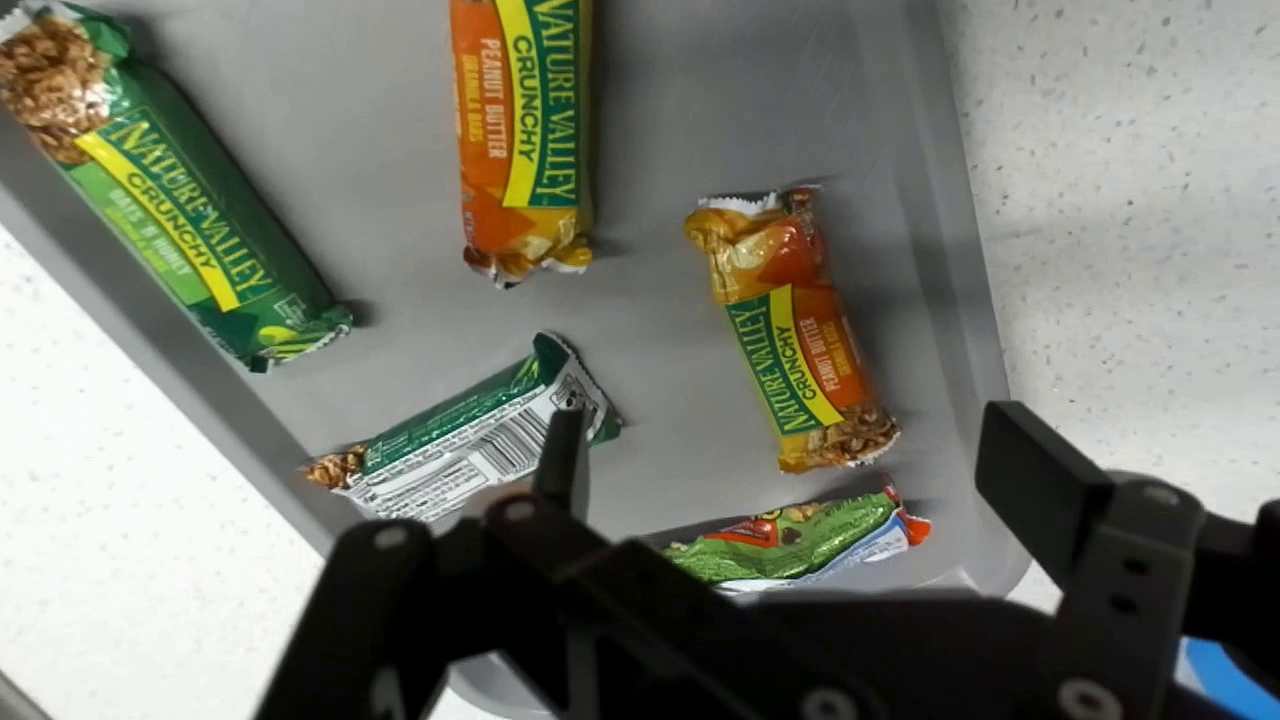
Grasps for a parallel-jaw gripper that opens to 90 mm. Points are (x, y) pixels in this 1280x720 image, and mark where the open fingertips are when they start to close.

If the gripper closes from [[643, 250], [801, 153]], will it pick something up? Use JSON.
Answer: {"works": false, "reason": "slips"}

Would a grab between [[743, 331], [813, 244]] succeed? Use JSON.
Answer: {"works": false, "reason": "too_narrow"}

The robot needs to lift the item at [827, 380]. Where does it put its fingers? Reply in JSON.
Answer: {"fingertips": [[716, 354], [872, 302]]}

